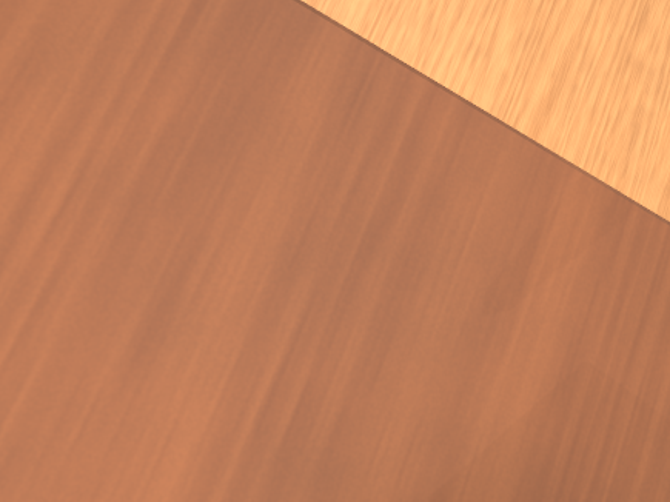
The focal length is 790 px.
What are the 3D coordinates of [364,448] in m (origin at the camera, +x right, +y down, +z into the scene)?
(0.005, 0.034, 0.135)

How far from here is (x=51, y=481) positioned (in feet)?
0.389

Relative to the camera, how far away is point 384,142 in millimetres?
144

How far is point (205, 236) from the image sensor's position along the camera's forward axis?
5.15 inches

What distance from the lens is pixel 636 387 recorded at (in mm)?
156

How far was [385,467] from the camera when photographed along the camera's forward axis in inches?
5.36

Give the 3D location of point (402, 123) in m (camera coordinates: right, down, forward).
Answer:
(0.013, -0.023, 0.146)

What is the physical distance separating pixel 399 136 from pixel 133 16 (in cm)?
5.0

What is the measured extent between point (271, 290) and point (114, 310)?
2.5 cm

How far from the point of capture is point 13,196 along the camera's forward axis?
12.2 cm

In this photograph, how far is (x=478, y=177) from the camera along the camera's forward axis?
0.491 ft

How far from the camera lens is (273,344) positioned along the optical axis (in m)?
0.132

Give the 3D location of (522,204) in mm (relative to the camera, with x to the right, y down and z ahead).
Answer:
(36, -9, 152)

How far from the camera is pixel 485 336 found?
14.6 centimetres
